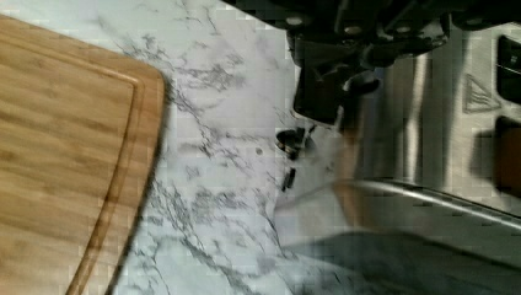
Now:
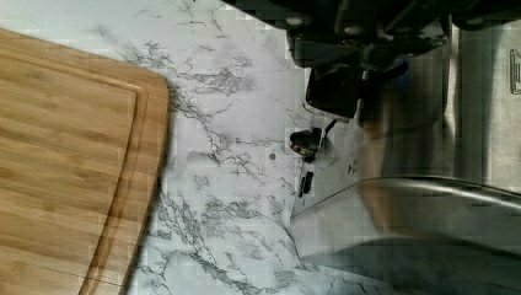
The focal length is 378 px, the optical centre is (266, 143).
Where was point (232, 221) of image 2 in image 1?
[220, 211]
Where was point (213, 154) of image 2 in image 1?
[204, 147]
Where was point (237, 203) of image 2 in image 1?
[225, 194]
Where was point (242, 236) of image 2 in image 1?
[229, 225]
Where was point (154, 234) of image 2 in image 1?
[147, 219]
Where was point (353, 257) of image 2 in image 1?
[329, 248]
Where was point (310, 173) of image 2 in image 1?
[293, 170]
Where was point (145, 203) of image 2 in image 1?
[140, 190]
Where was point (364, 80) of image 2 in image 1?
[345, 91]
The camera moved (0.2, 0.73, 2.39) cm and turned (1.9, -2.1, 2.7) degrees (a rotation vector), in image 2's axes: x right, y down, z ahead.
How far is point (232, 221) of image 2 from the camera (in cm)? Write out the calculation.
In image 1: (220, 211)
Lens distortion: small
Without the rotation = (220, 211) rotated by (-1.9, 2.1, -2.7) degrees = (237, 226)
Parallax in x = 237 - 232 = 5 px, too small to triangulate
Estimated depth: about 30.9 cm
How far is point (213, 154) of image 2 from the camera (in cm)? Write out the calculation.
In image 1: (204, 147)
Lens distortion: small
Without the rotation = (204, 147) rotated by (-1.9, 2.1, -2.7) degrees = (219, 162)
Parallax in y = 162 - 154 = 8 px, too small to triangulate
Estimated depth: about 32.5 cm
